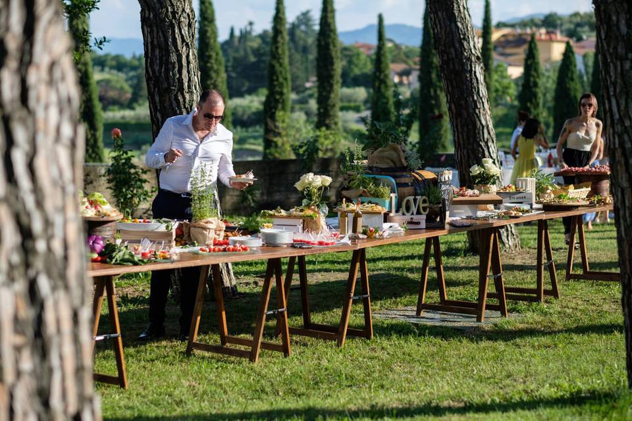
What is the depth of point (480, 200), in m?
12.321
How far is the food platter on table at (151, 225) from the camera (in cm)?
866.3
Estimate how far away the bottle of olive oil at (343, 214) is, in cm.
1019.5
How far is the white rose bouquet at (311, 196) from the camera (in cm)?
994.7
